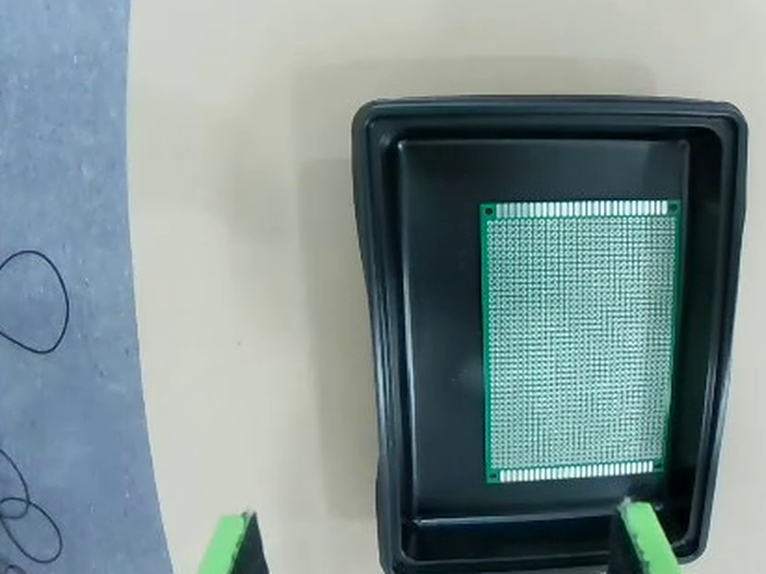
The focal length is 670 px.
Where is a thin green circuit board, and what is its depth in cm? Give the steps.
Pixel: (579, 275)
Edges: (484, 343), (674, 338)
Size in pixels = sqrt((674 - 484)^2 + (343 - 338)^2) = 190 px
Physical size ≈ 7.9 cm
Depth = focal length * physical size / size in pixels = 670 * 7.9 / 190 = 27.9 cm
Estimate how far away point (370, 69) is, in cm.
23.6
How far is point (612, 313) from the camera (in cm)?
26.1
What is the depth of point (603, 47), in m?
0.23
